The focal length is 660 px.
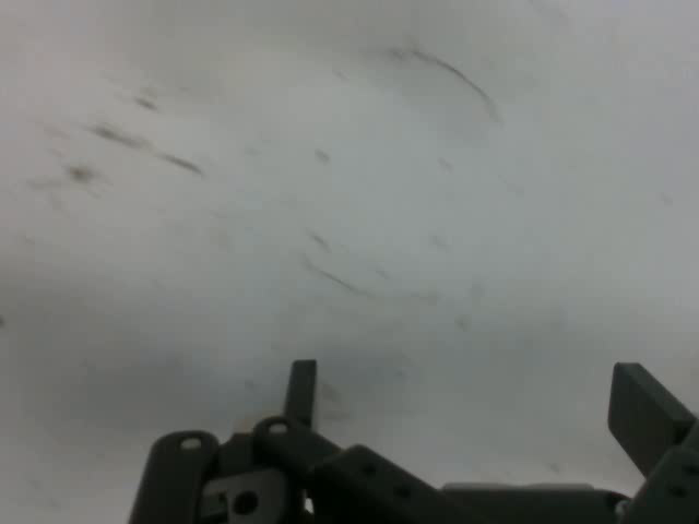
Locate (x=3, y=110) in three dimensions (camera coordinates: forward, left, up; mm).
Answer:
(274, 142, 62)

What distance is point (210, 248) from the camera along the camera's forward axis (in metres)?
0.293

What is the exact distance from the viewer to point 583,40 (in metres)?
0.276

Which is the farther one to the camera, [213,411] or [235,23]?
[213,411]

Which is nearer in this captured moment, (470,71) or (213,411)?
(470,71)

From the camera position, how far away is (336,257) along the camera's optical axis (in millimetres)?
297

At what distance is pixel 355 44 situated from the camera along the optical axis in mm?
273

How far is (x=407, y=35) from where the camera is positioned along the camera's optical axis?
0.273 meters

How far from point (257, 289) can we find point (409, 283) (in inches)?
2.72

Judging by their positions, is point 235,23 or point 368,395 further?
point 368,395

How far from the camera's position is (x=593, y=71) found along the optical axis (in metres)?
0.280

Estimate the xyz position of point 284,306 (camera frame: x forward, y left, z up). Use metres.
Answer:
(0.302, 0.030, -0.021)

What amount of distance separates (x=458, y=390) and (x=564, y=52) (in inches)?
6.26

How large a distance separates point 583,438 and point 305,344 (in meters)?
0.146

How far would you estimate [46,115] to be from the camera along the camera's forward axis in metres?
0.275

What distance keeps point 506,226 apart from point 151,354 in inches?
6.78

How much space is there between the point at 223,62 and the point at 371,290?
0.385ft

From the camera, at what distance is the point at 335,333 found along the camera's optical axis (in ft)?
1.007

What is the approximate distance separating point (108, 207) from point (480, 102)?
6.50 inches

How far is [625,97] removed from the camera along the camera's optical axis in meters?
0.283

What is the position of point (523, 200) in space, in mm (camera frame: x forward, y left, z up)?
(293, -77, 27)
